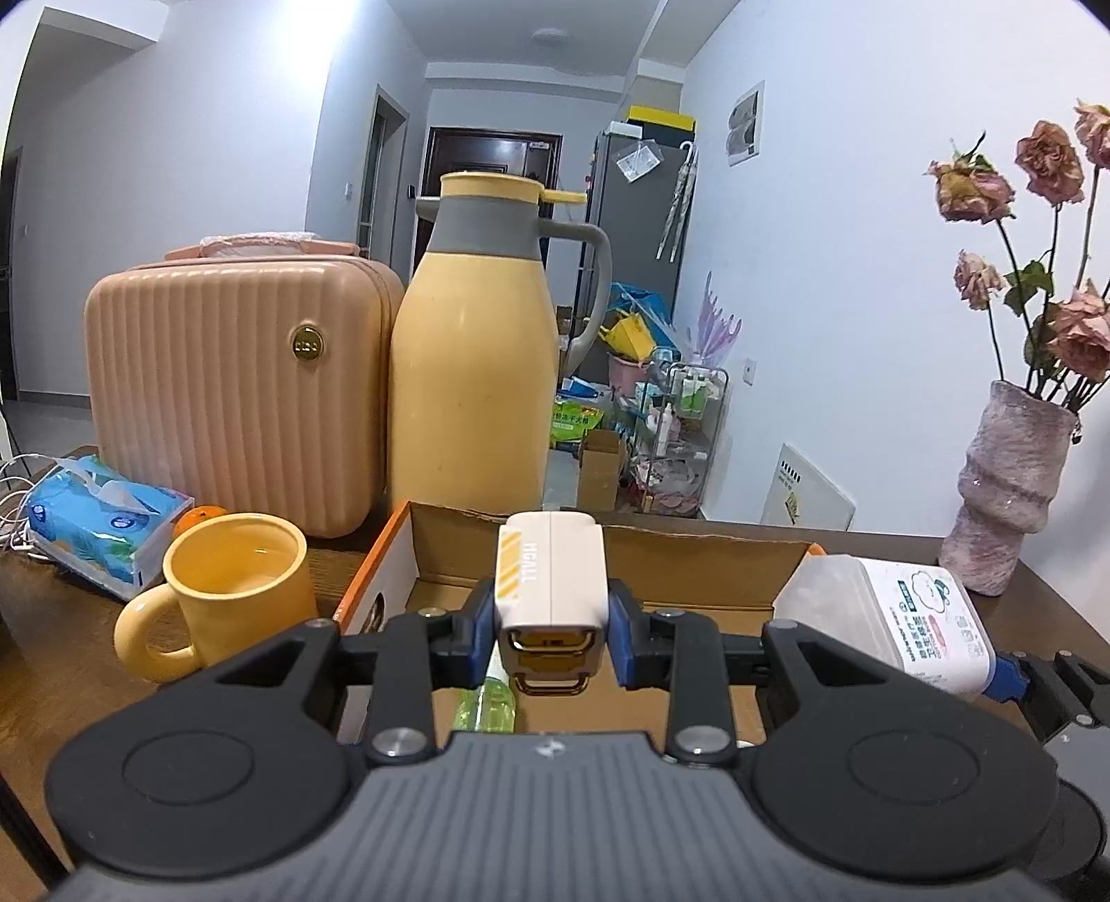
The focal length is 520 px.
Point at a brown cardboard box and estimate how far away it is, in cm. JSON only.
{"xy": [694, 556], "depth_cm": 38.9}
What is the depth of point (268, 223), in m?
2.150
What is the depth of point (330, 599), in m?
0.359
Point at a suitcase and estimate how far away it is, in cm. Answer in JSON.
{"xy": [229, 388], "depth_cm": 35.0}
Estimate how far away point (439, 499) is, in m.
0.400
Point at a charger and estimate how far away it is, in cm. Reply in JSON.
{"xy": [552, 576], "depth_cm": 13.9}
